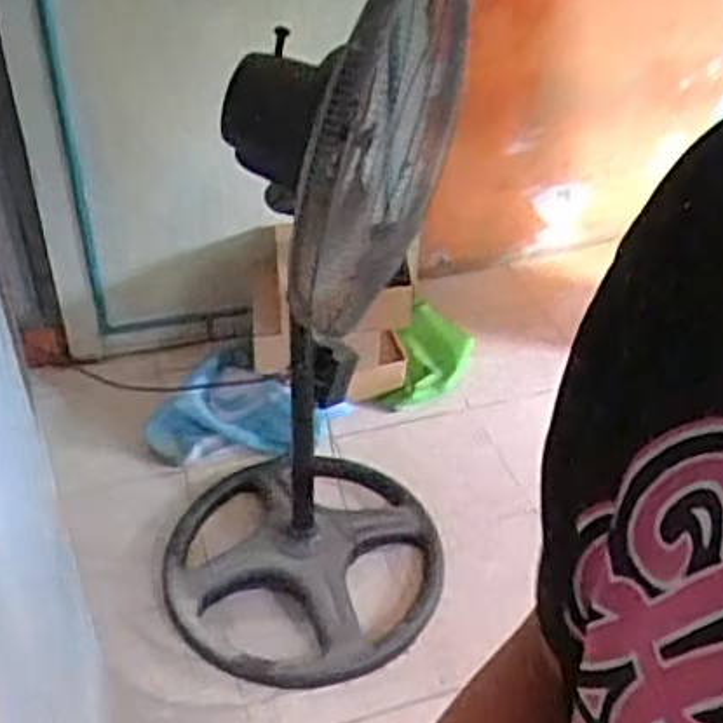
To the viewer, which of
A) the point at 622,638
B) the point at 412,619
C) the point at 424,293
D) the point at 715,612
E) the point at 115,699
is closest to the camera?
the point at 715,612

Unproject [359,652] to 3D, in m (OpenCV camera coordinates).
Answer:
(-0.002, 0.473, 1.598)

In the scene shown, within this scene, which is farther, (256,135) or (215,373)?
(215,373)

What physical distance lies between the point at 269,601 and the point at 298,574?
71mm

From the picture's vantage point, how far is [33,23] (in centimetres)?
141.7

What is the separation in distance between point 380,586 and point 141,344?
85.7cm

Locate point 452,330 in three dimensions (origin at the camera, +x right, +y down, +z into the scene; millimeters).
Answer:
(200, -69, 2138)

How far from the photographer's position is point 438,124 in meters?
1.234

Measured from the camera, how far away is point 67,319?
206.6 centimetres

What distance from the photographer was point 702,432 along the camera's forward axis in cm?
27.1

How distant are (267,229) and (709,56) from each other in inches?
42.95

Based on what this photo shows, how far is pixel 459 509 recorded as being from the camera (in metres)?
1.838

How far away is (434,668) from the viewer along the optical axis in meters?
1.602

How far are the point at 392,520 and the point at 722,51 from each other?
4.368ft

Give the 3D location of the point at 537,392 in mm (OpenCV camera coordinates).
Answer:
(379, 67, 2086)

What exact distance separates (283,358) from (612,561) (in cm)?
165.5

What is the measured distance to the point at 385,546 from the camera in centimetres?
173.2

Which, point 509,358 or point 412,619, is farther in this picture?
point 509,358

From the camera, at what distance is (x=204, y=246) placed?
2101mm

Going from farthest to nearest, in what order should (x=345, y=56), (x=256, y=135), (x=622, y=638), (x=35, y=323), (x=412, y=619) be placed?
(x=35, y=323) → (x=412, y=619) → (x=256, y=135) → (x=345, y=56) → (x=622, y=638)

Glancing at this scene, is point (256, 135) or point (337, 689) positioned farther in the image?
point (337, 689)

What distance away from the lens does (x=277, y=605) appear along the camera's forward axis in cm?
162.1

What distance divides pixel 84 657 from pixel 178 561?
266 mm
